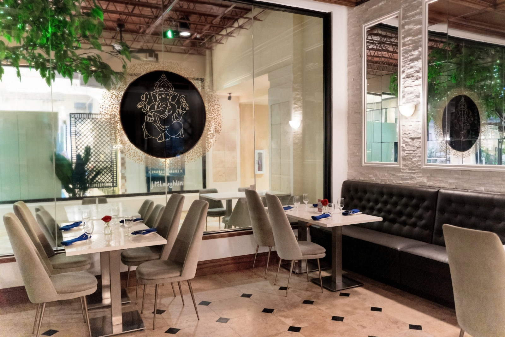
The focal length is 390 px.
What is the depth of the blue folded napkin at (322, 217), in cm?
389.5
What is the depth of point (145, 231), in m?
3.256
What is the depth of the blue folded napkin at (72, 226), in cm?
366.7
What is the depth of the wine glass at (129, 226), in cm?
323.2
